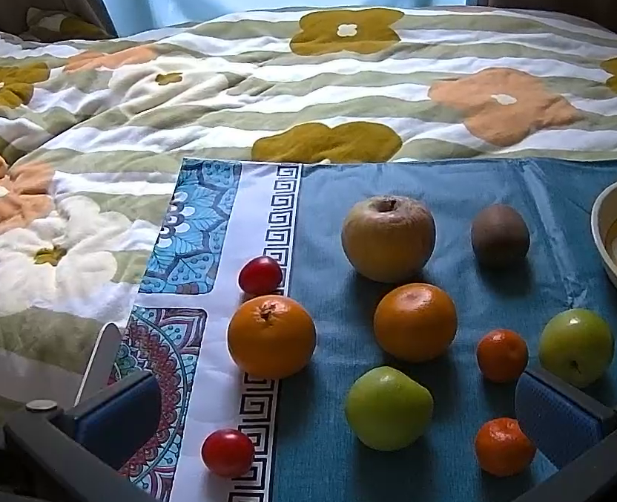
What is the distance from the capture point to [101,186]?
0.919 metres

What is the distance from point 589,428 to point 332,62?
1.149 meters

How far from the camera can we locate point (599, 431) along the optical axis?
0.092 metres

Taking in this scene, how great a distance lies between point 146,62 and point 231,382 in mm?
1012

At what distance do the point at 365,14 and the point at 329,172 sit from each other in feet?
2.966

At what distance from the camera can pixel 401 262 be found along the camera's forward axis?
40.8cm

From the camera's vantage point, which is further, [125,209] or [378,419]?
[125,209]

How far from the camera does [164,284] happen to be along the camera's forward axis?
0.454m

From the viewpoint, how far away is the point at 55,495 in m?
0.076

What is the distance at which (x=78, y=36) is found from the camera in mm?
1536

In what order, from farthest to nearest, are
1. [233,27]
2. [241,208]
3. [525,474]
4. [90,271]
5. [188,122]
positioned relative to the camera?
[233,27], [188,122], [90,271], [241,208], [525,474]

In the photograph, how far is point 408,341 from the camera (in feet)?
1.176

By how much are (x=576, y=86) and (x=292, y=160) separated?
24.54 inches

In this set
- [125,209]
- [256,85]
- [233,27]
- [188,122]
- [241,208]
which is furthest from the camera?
[233,27]

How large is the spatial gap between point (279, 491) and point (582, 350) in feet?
0.697

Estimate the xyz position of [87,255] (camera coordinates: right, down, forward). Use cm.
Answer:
(-32.7, 0.7, 77.4)

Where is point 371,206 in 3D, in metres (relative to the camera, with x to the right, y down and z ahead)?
(0.049, -0.034, 0.423)

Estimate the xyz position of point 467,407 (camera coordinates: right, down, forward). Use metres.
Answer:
(0.105, 0.104, 0.348)

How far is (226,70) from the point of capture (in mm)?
1169

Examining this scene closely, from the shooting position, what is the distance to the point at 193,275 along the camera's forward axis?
1.504 feet

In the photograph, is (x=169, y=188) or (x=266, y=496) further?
(x=169, y=188)

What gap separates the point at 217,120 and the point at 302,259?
2.098ft

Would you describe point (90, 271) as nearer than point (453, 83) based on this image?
Yes
